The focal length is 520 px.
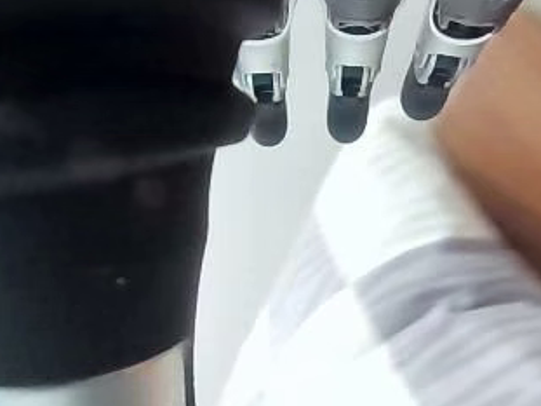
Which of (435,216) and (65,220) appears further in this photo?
(435,216)

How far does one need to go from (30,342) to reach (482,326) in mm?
343

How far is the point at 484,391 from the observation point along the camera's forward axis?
327 mm

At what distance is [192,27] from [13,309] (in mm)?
36

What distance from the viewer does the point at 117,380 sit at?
0.063 metres

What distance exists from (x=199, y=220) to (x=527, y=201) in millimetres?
437

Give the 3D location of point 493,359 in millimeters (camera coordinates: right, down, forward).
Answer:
(146, 102, 332)

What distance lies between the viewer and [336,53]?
167 millimetres

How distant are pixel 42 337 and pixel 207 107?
32 millimetres

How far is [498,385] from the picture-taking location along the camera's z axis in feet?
1.057

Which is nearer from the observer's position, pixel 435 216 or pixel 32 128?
pixel 32 128

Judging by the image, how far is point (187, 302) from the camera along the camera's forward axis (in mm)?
69

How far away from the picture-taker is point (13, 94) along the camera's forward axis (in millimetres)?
51

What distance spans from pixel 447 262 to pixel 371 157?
118mm

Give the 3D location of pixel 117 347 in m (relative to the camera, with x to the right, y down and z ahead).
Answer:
(-0.019, 0.017, 0.062)

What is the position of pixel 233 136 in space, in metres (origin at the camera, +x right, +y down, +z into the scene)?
(-0.005, -0.008, 0.067)

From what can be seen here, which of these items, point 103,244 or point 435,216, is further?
point 435,216

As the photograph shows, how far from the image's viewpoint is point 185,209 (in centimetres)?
6.6

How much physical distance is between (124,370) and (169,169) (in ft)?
0.083

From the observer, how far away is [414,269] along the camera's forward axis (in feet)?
1.280

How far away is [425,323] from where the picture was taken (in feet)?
1.211
